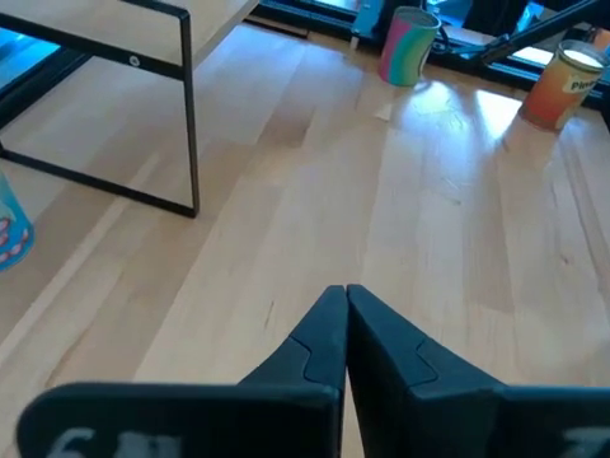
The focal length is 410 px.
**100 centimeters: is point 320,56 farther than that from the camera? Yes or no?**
no

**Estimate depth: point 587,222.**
46.7 centimeters

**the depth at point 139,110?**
46.5 centimeters

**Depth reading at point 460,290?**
37.4 centimeters

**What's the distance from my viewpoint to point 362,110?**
53.7 centimeters

